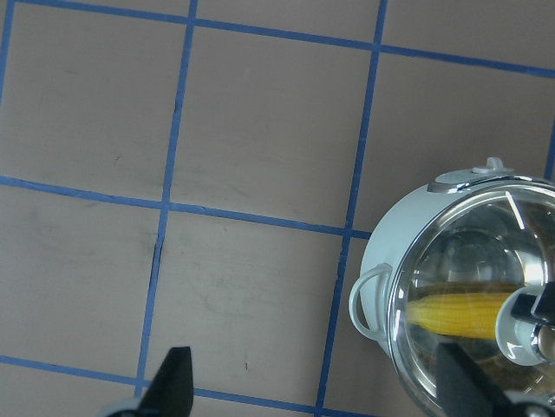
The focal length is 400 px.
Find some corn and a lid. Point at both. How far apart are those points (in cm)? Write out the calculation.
Corn: at (466, 314), depth ≈ 42.9 cm
Lid: at (486, 249), depth ≈ 45.4 cm
Gap in the image plane ≈ 7.5 cm
Depth gap = 45.4 - 42.9 = 2.5 cm
Straight-line distance = √(gap in the image plane² + depth gap²) = √(7.5² + 2.5²) = 7.9 cm
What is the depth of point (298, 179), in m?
0.519
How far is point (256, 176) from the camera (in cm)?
52.1
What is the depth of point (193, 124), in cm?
52.0
